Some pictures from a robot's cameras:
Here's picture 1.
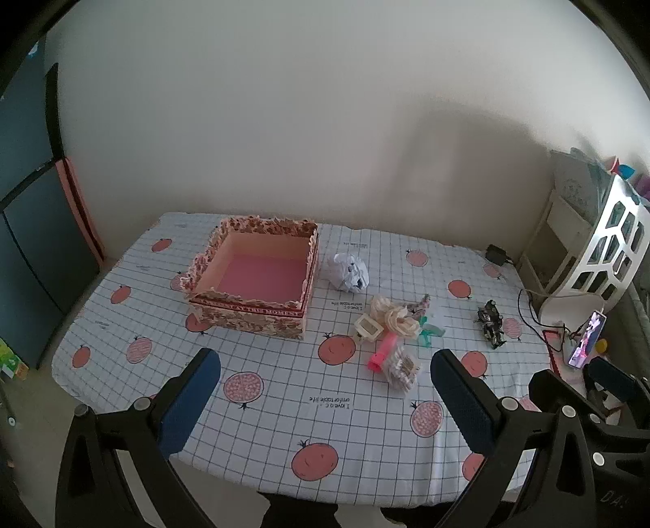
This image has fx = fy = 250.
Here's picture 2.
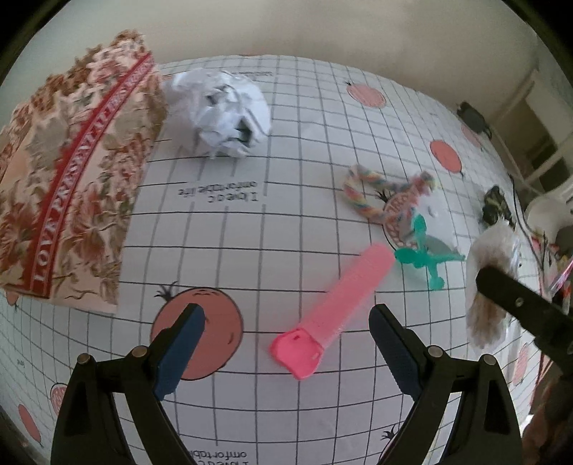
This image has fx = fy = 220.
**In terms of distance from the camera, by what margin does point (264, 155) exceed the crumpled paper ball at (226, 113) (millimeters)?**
53

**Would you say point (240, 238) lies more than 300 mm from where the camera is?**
No

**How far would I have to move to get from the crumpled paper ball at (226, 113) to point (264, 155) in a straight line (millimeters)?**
60

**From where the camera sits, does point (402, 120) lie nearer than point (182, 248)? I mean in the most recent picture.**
No

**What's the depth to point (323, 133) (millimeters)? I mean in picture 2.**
209

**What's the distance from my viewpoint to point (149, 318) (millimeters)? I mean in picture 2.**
132

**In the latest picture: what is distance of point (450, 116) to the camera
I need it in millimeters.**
296

